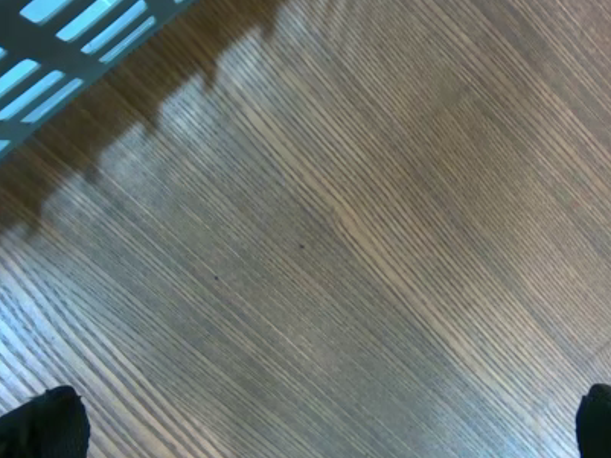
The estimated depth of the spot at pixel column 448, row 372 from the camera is 0.264 m.
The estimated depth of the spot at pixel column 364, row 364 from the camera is 0.261 m.
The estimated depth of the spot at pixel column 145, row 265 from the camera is 0.251 m.
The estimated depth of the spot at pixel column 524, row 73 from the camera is 0.256 m.
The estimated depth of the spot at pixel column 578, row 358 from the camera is 0.268 m.
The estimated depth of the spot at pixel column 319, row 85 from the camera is 0.251 m.
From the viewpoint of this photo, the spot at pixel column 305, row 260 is 0.256 m away.
